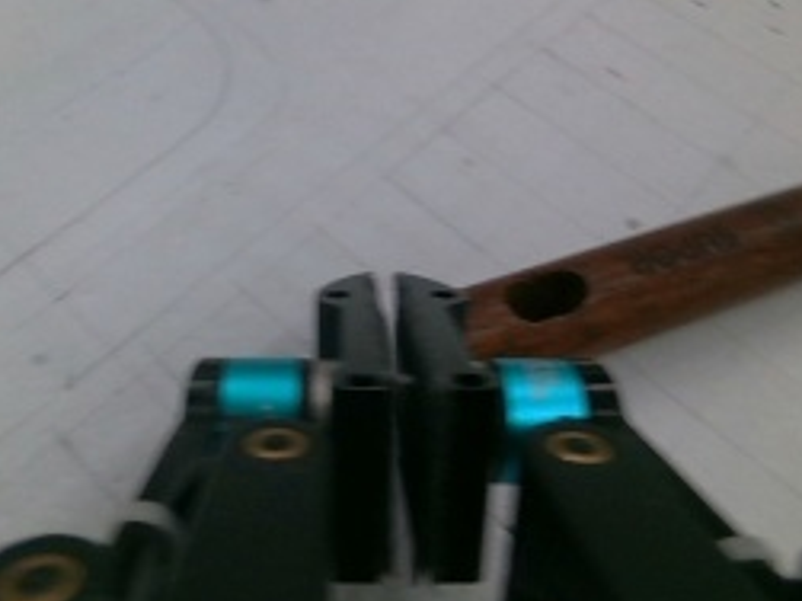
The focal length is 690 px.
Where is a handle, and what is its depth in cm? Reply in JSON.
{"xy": [739, 250], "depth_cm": 11.6}
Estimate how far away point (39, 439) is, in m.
0.11
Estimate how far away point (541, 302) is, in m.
0.10
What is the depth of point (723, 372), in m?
0.12
